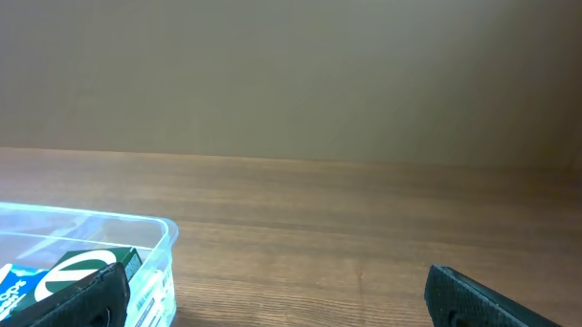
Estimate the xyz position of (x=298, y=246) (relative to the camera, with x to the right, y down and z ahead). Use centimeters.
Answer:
(0.9, 10.4, 39.2)

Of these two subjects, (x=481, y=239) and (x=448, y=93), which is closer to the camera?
(x=481, y=239)

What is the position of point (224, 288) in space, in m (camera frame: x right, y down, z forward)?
(-0.070, 0.132, 0.326)

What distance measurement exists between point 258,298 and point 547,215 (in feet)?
1.47

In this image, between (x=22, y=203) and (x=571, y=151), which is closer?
(x=22, y=203)

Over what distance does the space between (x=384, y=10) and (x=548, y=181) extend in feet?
1.41

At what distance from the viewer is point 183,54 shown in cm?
55.0

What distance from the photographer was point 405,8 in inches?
19.54

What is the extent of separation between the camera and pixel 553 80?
21.07 inches

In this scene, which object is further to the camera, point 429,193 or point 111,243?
point 429,193

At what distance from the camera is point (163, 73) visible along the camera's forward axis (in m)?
0.57

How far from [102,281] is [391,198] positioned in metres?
0.47

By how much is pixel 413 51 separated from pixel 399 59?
2.5 centimetres

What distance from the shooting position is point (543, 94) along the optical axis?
546 millimetres

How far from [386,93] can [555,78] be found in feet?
0.93

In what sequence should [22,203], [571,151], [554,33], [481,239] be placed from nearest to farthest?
[481,239], [22,203], [554,33], [571,151]

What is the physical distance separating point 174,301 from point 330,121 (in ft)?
1.34

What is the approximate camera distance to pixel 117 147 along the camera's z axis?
642mm

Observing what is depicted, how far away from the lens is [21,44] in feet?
1.83

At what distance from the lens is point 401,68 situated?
53.9 centimetres

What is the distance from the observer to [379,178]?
56.3 cm

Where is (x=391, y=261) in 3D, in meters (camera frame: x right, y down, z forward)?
(0.120, 0.117, 0.369)

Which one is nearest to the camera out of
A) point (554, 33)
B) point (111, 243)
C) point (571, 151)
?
point (111, 243)
